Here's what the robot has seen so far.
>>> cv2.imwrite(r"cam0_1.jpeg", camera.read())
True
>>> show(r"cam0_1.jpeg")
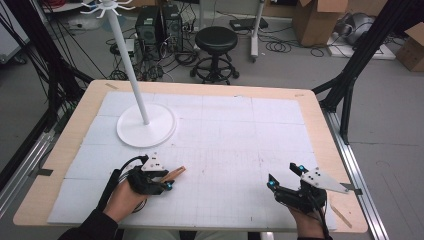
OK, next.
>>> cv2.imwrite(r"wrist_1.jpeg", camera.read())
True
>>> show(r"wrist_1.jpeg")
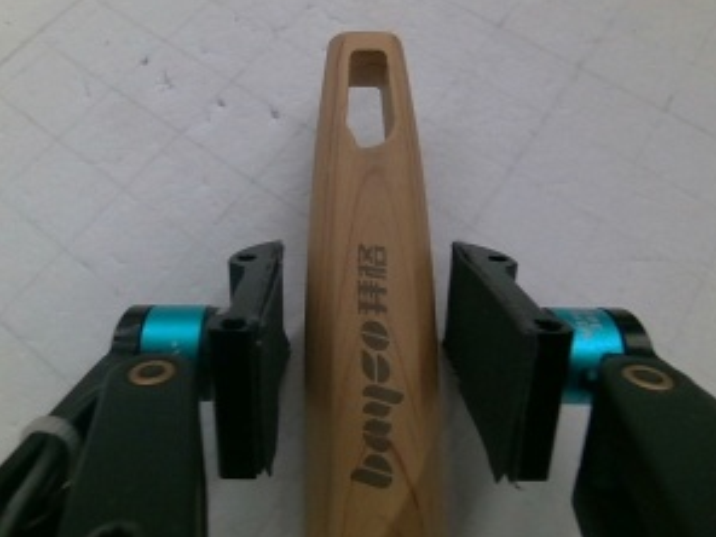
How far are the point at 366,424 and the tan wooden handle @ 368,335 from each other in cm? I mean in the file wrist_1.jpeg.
1.4 cm or so.
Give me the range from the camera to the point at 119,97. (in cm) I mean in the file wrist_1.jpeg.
Estimated at 13.1 cm.
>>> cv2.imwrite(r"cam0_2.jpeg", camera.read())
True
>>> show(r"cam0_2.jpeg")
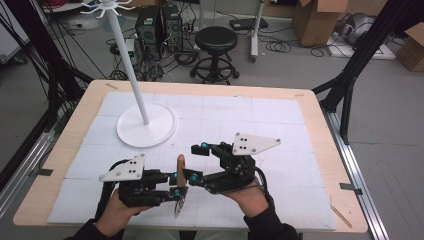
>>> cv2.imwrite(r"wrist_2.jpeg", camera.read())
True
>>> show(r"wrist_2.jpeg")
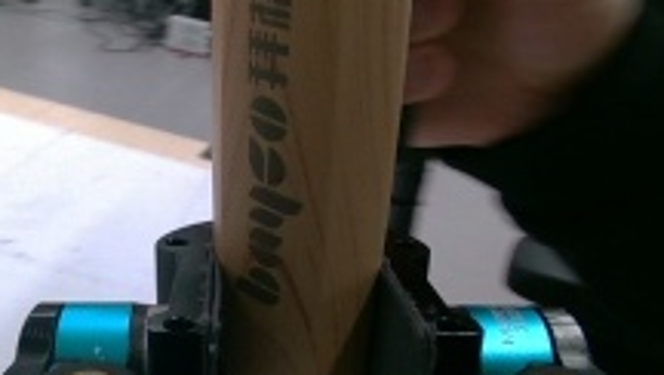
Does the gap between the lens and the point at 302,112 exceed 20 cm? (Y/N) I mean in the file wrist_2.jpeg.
N
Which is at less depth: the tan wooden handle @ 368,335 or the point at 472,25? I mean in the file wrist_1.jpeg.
The tan wooden handle @ 368,335 is closest.
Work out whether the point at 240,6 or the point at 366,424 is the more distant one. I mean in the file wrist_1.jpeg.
The point at 240,6 is further away.
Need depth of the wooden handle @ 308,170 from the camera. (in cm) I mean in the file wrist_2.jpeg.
Close to 8.0 cm.
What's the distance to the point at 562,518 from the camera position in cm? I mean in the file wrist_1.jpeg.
The point at 562,518 sits about 10.2 cm away.
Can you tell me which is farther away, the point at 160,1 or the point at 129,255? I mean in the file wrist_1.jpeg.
The farther one is the point at 160,1.
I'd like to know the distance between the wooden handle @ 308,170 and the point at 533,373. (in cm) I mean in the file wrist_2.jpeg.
Straight line: 3.3 cm.
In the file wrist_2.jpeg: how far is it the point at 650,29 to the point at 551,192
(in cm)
Approximately 5.9 cm.
